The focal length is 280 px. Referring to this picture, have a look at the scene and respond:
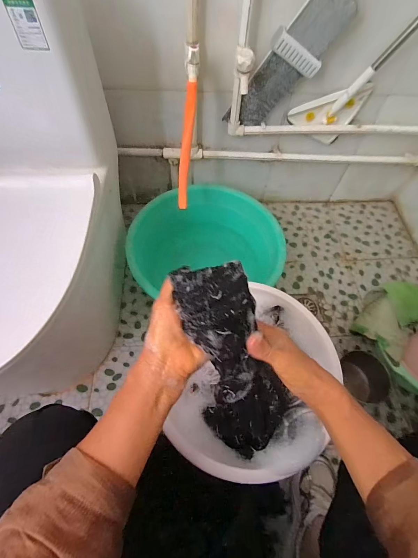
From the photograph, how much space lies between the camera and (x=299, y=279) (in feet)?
3.342

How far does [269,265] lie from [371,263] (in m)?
0.488

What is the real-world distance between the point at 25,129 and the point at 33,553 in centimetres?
71.6

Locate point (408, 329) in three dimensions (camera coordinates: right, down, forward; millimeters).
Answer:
(620, 158, 869)

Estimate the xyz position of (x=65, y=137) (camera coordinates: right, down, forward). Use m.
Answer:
(-0.317, -0.313, 0.617)

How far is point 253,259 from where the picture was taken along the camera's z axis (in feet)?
3.177

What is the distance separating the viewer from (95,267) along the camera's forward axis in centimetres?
75.0

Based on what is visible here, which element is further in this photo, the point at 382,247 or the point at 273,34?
the point at 382,247

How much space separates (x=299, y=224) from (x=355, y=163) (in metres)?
0.294

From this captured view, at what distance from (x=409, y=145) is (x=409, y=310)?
0.605m

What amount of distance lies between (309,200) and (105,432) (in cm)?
115.6

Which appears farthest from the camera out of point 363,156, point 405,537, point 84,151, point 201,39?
point 363,156

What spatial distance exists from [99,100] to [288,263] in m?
0.773

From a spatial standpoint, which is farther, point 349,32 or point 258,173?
point 258,173

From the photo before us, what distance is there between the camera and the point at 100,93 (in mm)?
654

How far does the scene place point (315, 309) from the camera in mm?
959

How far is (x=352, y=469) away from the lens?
32.4 cm

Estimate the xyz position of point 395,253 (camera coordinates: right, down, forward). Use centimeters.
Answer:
(73.8, -10.3, 110.5)

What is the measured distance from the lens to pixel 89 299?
0.777 meters

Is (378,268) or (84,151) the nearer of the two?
(84,151)

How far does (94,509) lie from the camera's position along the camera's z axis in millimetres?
254

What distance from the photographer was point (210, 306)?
0.310m

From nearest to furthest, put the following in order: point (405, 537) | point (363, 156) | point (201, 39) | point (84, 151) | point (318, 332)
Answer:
point (405, 537) < point (318, 332) < point (84, 151) < point (201, 39) < point (363, 156)
